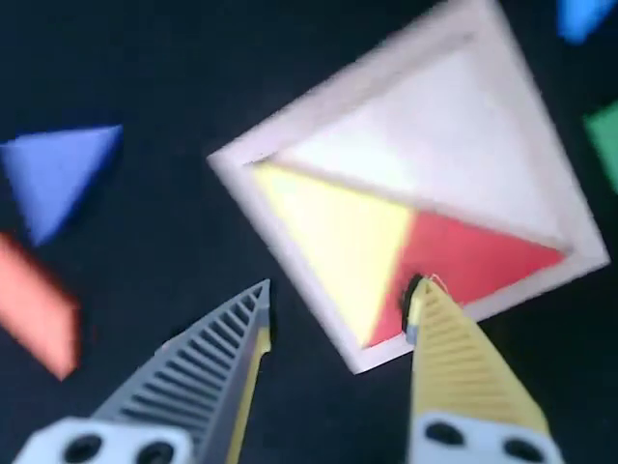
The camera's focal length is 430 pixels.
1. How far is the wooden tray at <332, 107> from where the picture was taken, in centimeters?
18.6 cm
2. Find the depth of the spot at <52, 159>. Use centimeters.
19.3 cm
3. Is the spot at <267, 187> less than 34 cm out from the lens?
yes
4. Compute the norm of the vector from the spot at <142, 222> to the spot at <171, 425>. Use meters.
0.142 m
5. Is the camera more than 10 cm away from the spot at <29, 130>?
yes
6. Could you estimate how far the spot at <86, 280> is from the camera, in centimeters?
21.2 cm
